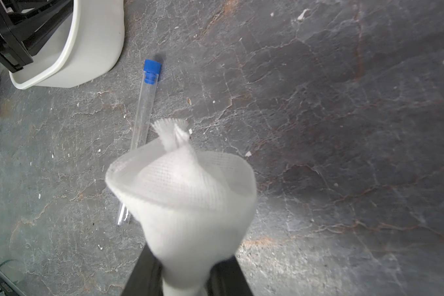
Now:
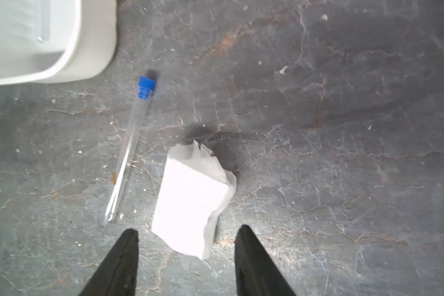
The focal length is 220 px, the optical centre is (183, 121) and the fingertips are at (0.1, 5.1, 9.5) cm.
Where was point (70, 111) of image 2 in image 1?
[90, 111]
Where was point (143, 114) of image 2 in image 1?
[151, 102]
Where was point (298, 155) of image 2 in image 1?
[336, 119]
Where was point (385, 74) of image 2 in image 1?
out of view
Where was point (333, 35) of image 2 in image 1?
out of view
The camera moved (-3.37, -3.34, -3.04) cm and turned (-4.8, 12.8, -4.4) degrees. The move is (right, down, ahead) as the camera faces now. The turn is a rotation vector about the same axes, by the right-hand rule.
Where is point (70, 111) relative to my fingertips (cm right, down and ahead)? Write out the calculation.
Same point in image 1: (90, 111)
Lens distortion: small
Corrected for the turn = (90, 111) rotated by (4.8, -12.8, 4.4) degrees = (26, 79)
Disparity in x = 26 - 70 = -44 px
Pixels from centre = 26 - 183 = -157 px
Depth = (focal length × move right - pixels from centre × move ahead) / disparity = (220 × (-3.37) - (-157) × (-3.04)) / (-44) = (-741.4 - 477.28) / (-44) = -1218.68 / (-44) = 27.7 cm
Right of the camera = (x - centre x) × depth / focal length = (70 - 183) × 27.7 / 220 = -14.2 cm
Down from the camera = (y - centre y) × depth / focal length = (111 - 121) × 27.7 / 220 = -1.3 cm
Offset = (right, down, depth) - fingertips = (-14.2, -1.3, 27.7) - (0.1, 5.1, 9.5) = (-14.3, -6.4, 18.2) cm
Between the fingers? no
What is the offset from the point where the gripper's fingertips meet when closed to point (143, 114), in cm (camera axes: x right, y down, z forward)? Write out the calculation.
Same point in image 1: (151, 102)
Lens distortion: small
Corrected for the turn = (151, 102) rotated by (4.8, -12.8, 4.4) degrees = (100, 77)
Disparity in x = 100 - 143 = -43 px
Pixels from centre = 100 - 183 = -83 px
Depth = (focal length × move right - pixels from centre × move ahead) / disparity = (220 × (-3.37) - (-83) × (-3.04)) / (-43) = (-741.4 - 252.32) / (-43) = -993.72 / (-43) = 23.1 cm
Right of the camera = (x - centre x) × depth / focal length = (143 - 183) × 23.1 / 220 = -4.2 cm
Down from the camera = (y - centre y) × depth / focal length = (114 - 121) × 23.1 / 220 = -0.7 cm
Offset = (right, down, depth) - fingertips = (-4.2, -0.7, 23.1) - (0.1, 5.1, 9.5) = (-4.3, -5.8, 13.6) cm
Between the fingers? no
